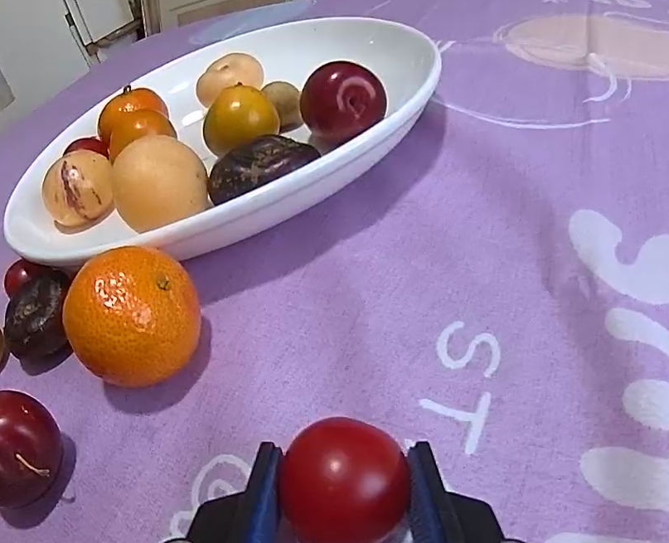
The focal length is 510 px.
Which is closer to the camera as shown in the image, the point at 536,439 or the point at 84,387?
the point at 536,439

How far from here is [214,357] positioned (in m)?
0.177

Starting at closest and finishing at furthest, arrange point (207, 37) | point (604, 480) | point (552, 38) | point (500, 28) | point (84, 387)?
point (604, 480) → point (84, 387) → point (552, 38) → point (500, 28) → point (207, 37)

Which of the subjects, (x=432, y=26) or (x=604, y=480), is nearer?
(x=604, y=480)

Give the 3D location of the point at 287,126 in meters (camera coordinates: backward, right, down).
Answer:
(-0.270, -0.026, -0.080)

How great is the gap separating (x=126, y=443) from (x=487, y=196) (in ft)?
0.560

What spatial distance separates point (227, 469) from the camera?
0.464ft

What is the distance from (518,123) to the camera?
24.8 cm

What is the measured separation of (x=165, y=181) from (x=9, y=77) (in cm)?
141.7

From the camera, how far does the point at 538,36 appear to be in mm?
347

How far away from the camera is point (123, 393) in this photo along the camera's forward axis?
17.5 cm

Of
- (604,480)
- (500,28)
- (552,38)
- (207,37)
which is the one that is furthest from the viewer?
(207,37)

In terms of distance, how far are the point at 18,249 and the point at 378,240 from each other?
0.163m

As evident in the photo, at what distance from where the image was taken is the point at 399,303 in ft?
0.575

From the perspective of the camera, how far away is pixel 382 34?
297mm

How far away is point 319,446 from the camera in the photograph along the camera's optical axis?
0.108 meters

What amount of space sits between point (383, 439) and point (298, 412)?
4.6cm

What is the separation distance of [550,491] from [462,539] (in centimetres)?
4.8

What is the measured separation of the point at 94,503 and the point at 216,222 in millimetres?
105

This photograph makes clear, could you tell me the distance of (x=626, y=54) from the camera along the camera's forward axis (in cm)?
30.1

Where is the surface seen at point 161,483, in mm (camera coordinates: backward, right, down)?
(-143, -55, 65)

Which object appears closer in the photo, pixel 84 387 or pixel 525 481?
pixel 525 481

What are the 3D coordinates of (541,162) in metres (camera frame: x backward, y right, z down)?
(-0.219, 0.095, -0.053)
